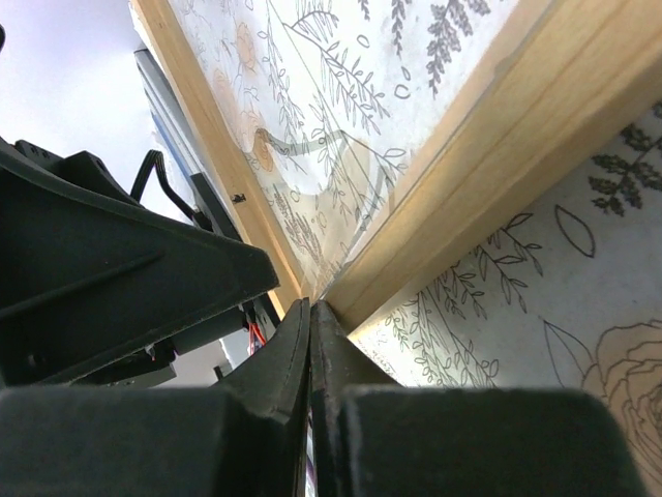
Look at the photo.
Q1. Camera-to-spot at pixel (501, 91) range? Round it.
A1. The depth is 7cm.

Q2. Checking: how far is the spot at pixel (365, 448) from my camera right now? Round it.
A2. 3cm.

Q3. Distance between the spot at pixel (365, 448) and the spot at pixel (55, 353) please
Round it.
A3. It comes to 13cm.

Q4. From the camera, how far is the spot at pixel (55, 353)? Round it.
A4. It's about 13cm away.

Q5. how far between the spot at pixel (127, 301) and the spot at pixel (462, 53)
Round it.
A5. 11cm or so.

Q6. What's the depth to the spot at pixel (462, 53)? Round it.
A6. Approximately 8cm.

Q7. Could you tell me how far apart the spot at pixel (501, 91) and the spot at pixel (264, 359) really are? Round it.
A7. Roughly 7cm.

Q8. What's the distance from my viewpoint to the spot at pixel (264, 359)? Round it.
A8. 9cm.

